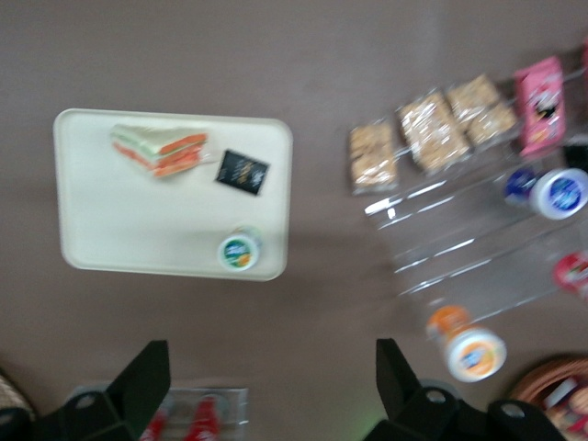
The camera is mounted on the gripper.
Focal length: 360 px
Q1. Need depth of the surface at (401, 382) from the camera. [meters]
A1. 0.105 m.

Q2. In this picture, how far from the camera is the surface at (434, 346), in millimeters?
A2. 633 mm.

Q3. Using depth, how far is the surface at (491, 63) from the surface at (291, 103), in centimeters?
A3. 31.7 cm.

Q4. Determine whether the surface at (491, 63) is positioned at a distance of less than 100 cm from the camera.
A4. Yes.

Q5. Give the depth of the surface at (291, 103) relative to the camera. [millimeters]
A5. 561 mm.

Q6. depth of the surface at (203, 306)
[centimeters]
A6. 62.5 cm.

